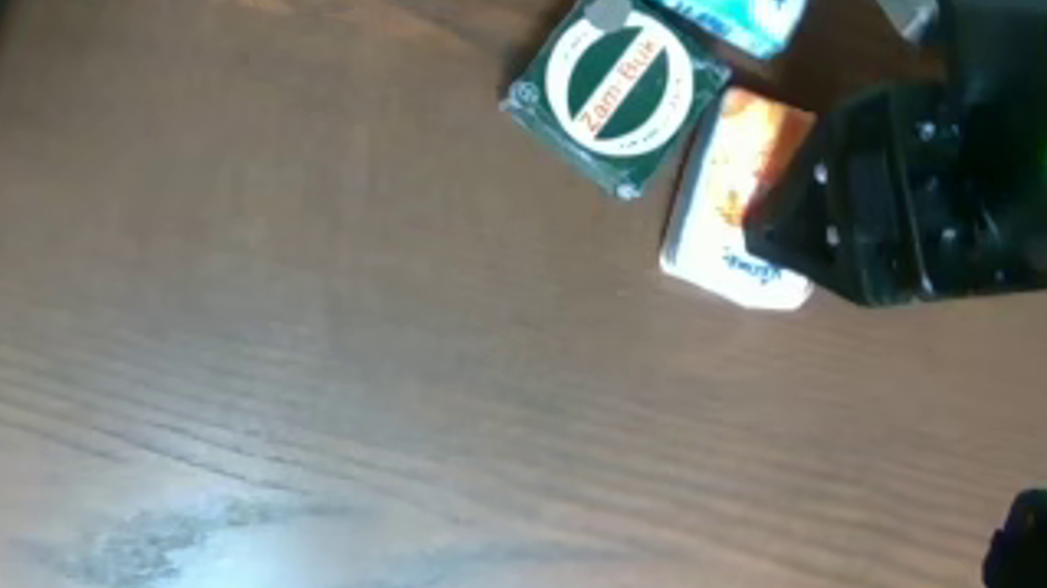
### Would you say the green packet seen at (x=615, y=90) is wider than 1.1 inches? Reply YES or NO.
YES

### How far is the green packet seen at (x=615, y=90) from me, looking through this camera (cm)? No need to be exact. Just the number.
40

